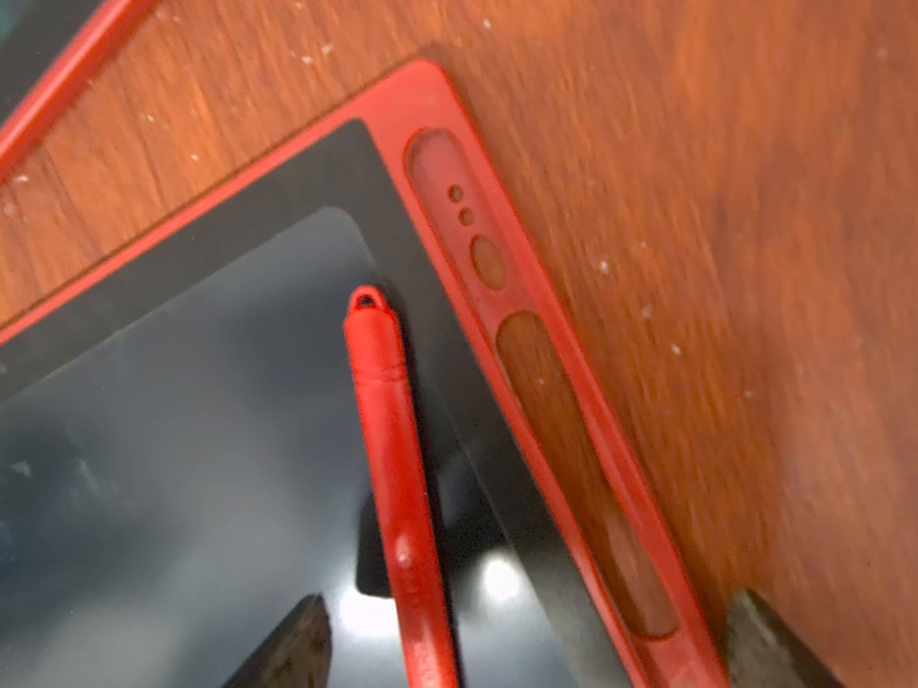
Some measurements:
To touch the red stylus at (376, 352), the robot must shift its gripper 2.7 cm left, 4.3 cm up and 1.6 cm forward.
